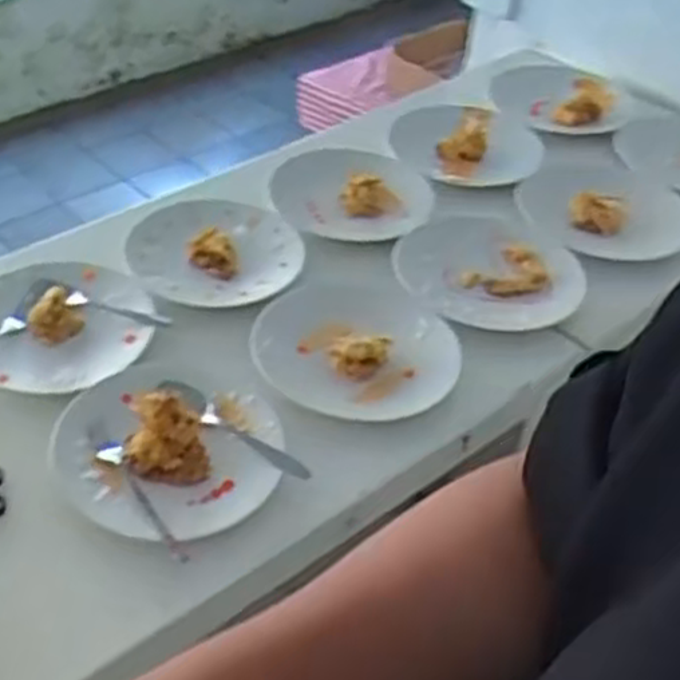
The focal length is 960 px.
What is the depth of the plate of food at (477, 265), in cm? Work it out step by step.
Edge pixels: (393, 272), (587, 278)
Actual size ≈ 21.9 cm
Size in pixels = √((587 − 393)² + (278 − 272)²) = 194 px
Depth = focal length × actual size / size in pixels = 960 × 21.9 / 194 = 108.4 cm
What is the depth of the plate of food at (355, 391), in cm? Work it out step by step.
Edge pixels: (249, 352), (461, 352)
Actual size ≈ 21.6 cm
Size in pixels = 461 − 249 = 212 px
Depth = focal length × actual size / size in pixels = 960 × 21.6 / 212 = 97.8 cm
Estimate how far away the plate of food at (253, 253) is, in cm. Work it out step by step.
Edge pixels: (124, 253), (306, 253)
Actual size ≈ 21.1 cm
Size in pixels = 306 − 124 = 182 px
Depth = focal length × actual size / size in pixels = 960 × 21.1 / 182 = 111.3 cm
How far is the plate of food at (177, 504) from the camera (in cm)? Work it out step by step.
Edge pixels: (48, 446), (283, 446)
Actual size ≈ 20.9 cm
Size in pixels = 283 − 48 = 235 px
Depth = focal length × actual size / size in pixels = 960 × 20.9 / 235 = 85.4 cm
